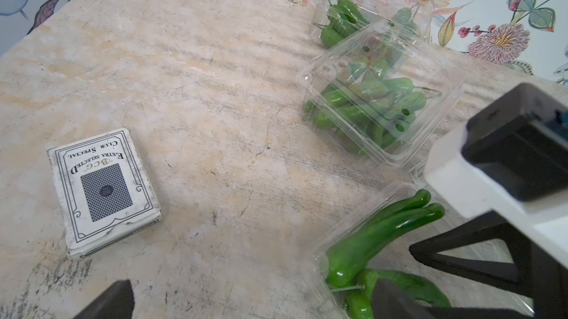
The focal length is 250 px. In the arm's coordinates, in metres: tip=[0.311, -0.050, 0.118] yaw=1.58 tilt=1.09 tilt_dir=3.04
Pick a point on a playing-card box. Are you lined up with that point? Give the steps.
Playing-card box: pixel (101, 199)
Where the gripper would land if lowered vertically: (225, 317)
Offset right in the image ≈ -0.101 m
Offset up in the image ≈ 0.071 m
Image right, in the arm's axes = (cos(yaw), sin(yaw)) = (cos(1.58), sin(1.58)) = (-0.009, 1.000)
Image up, in the arm's axes = (-sin(yaw), cos(yaw)) = (-1.000, -0.009)
Move = offset right × image right + offset up × image up = -0.101 × (-0.009, 1.000) + 0.071 × (-1.000, -0.009) = (-0.070, -0.102) m
Goal = tip + move = (0.311, -0.050) + (-0.070, -0.102) = (0.241, -0.152) m
Length of the move = √((-0.070)² + (-0.102)²) = 0.124 m
Lined up (within 0.02 m)? 0.124 ≥ 0.02, so no
